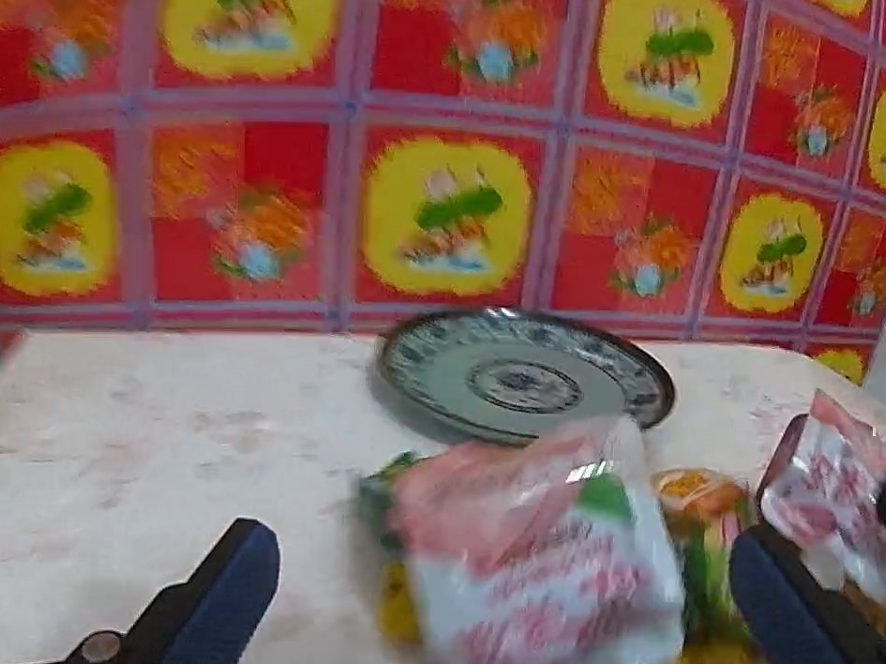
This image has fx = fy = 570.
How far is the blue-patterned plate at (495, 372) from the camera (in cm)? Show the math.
Real size ≈ 17.3 cm
Edges: (379, 352), (673, 406)
Size in the image = √((673 − 379)² + (406 − 352)²) = 299 px
Distance = focal length × real size / size in the image = 570 × 17.3 / 299 = 33.0 cm
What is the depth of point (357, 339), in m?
0.375
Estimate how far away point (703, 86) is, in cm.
38.9
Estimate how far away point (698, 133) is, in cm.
40.8
